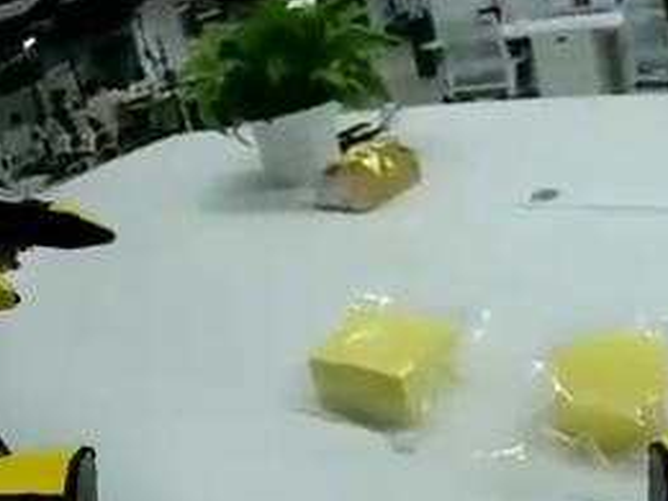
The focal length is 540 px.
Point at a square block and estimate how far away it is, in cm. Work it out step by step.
Location: (378, 363)
Edges: (312, 355), (451, 380)
Size in pixels = sqrt((451 - 312)^2 + (380 - 355)^2) = 141 px
True size: about 9.9 cm
Distance from the camera = focal length * true size / size in pixels = 540 * 9.9 / 141 = 37.9 cm
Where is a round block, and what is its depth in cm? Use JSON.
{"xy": [610, 389], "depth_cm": 27.7}
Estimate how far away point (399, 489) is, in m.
0.292
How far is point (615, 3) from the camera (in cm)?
490.8
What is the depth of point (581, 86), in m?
3.099
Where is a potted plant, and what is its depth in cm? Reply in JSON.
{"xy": [283, 65], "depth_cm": 80.2}
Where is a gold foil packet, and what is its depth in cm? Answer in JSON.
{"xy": [371, 170], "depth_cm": 74.7}
